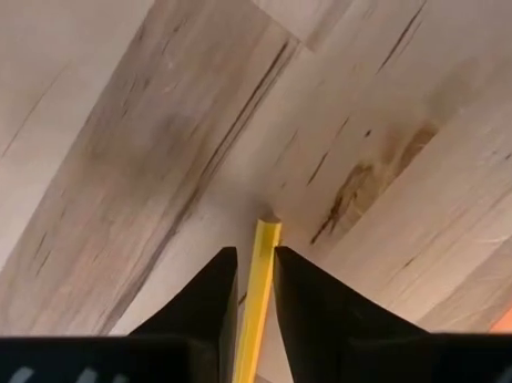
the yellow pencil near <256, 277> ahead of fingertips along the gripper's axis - 1cm
